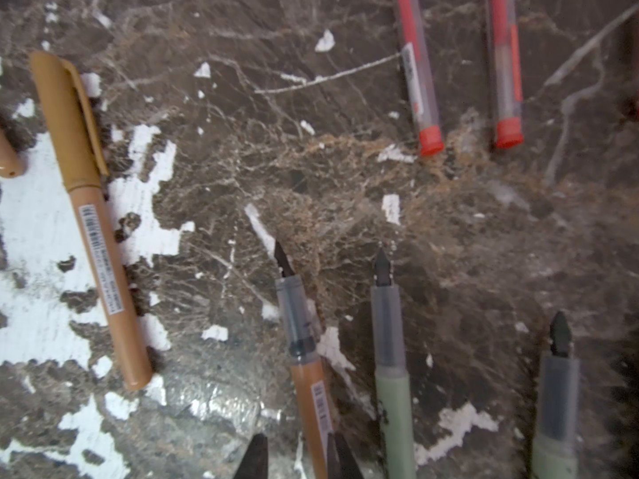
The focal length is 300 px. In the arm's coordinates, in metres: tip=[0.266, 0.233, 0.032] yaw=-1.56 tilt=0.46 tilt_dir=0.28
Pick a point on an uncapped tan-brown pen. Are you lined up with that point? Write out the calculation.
Uncapped tan-brown pen: pixel (310, 396)
Going straight down, the gripper lands at: (301, 402)
Gap right in the image ≈ 0.003 m
Gap up in the image ≈ 0.002 m
Image right, in the arm's axes = (cos(yaw), sin(yaw)) = (cos(-1.56), sin(-1.56)) = (0.011, -1.000)
Image up, in the arm's axes = (-sin(yaw), cos(yaw)) = (1.000, 0.011)
Move = gap right × image right + gap up × image up = 0.003 × (0.011, -1.000) + 0.002 × (1.000, 0.011) = (0.002, -0.003) m
New position = tip + move = (0.266, 0.233) + (0.002, -0.003) = (0.268, 0.230) m
Distance to move = √(0.002² + (-0.003)²) = 0.004 m
Lined up (within 0.02 m)? 0.004 < 0.02, so yes
